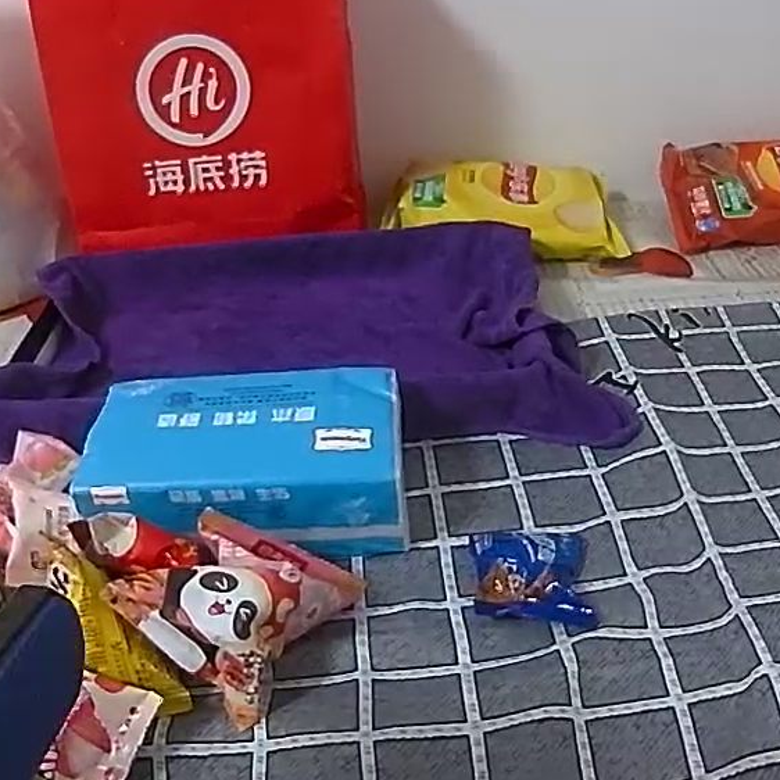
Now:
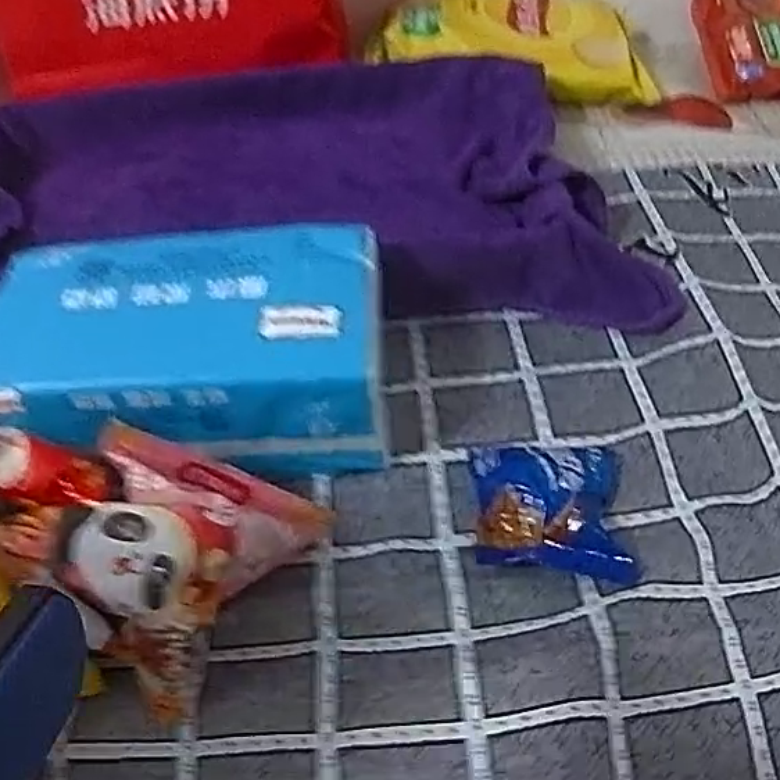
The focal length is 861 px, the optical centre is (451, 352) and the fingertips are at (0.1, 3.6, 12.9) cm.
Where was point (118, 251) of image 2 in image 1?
[192, 385]
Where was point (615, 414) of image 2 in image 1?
[582, 509]
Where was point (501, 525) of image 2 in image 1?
[494, 587]
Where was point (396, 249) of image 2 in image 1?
[411, 386]
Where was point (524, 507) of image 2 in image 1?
[512, 575]
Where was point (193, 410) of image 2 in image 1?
[262, 503]
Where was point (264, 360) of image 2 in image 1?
[315, 466]
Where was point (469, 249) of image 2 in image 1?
[466, 386]
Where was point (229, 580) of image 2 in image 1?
[293, 625]
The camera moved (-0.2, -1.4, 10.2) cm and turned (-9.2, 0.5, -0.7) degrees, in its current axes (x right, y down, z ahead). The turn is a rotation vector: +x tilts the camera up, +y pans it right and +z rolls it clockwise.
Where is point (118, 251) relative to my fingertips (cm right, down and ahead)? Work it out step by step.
Same point in image 1: (192, 385)
Lens distortion: too large to triangulate
Depth ≈ 32.3 cm
Right of the camera ≈ -13.2 cm
Down from the camera ≈ -4.0 cm
From the fingertips = (right, down, depth) - fingertips = (-13.2, -4.0, 32.3) - (0.1, 3.6, 12.9) = (-13.3, -7.6, 19.4) cm
Is that point where the fingertips would close? no
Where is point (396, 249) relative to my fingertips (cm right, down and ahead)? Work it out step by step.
Same point in image 1: (411, 386)
Lens distortion: small
With the camera's turn undone = (411, 386) rotated by (9.2, -0.5, 0.7) degrees = (404, 247)
Parallax in x = 404 - 396 = 8 px, too small to triangulate
Depth ≈ 35.7 cm
Right of the camera = (x - centre x) * depth / focal length = (396 - 451) * 35.7 / 861 = -2.3 cm
Down from the camera = (y - centre y) * depth / focal length = (249 - 352) * 35.7 / 861 = -4.3 cm
From the fingertips = (right, down, depth) - fingertips = (-2.3, -4.3, 35.7) - (0.1, 3.6, 12.9) = (-2.4, -7.9, 22.8) cm
Is that point where the fingertips would close? no
